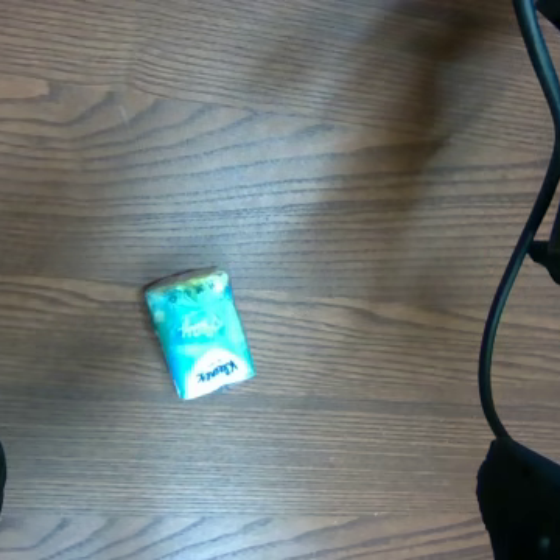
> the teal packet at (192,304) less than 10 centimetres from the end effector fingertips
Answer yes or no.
No
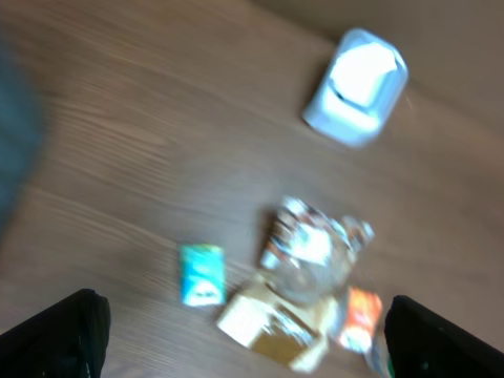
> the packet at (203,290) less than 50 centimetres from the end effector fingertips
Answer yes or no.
Yes
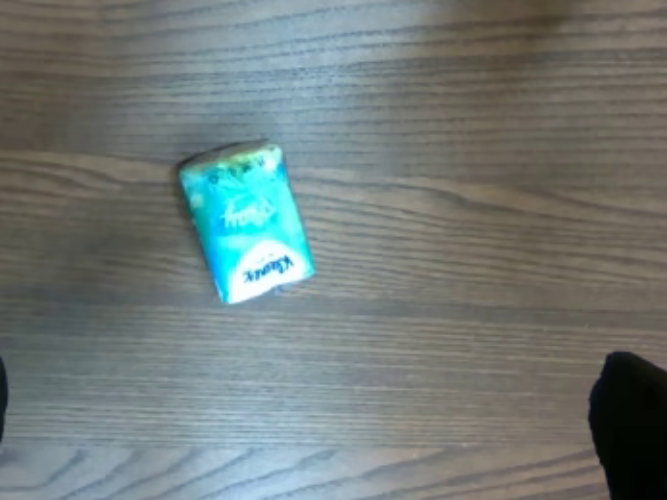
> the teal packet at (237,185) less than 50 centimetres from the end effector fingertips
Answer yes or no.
Yes
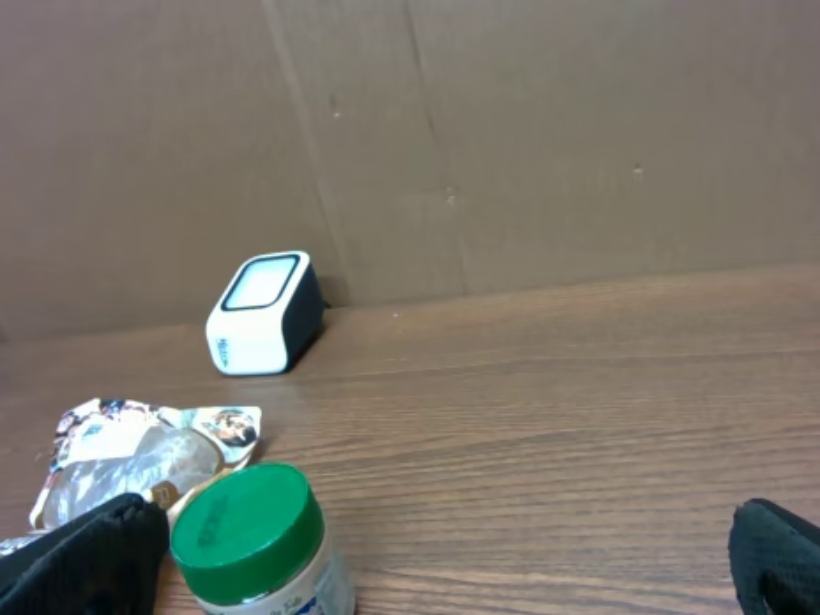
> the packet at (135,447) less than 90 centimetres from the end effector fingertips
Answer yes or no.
Yes
